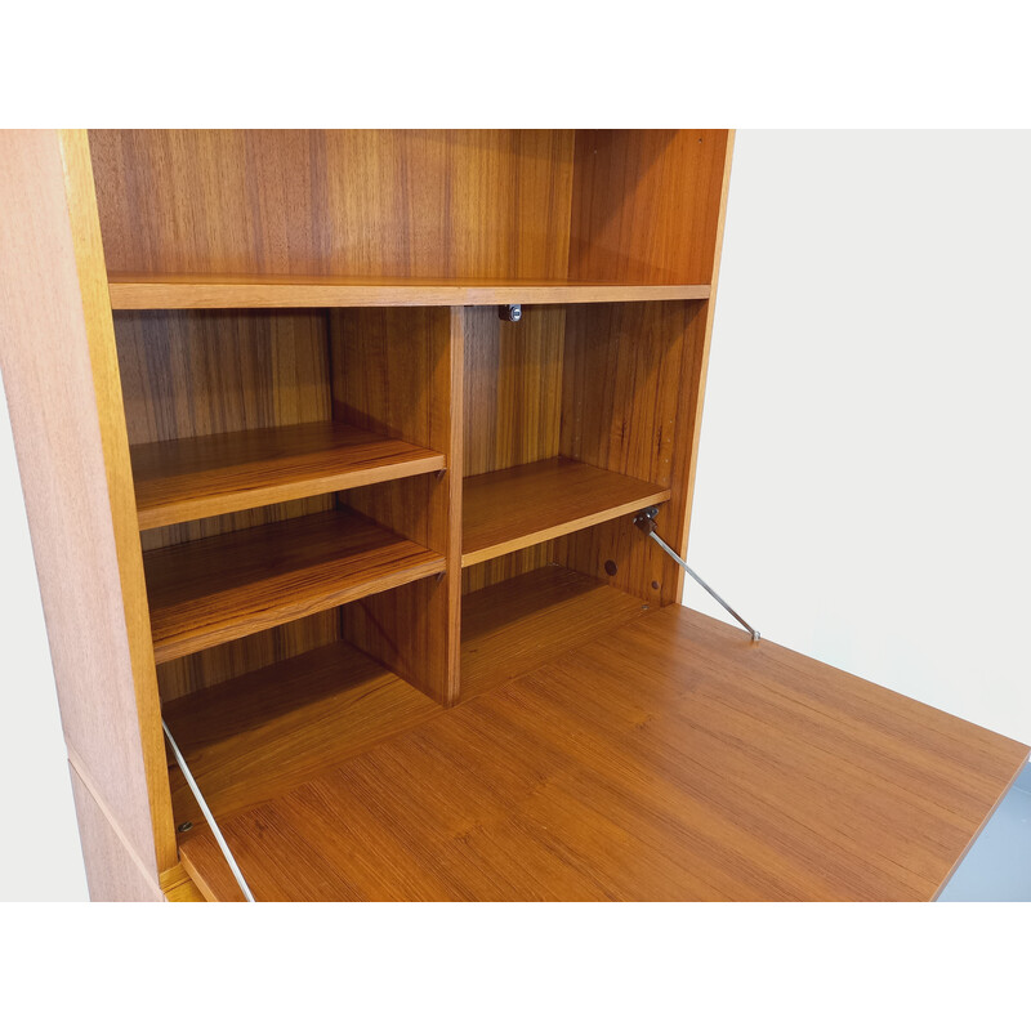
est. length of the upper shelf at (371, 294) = 0.63 meters
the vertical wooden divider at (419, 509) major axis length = 0.50 meters
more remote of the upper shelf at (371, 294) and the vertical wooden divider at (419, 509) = The vertical wooden divider
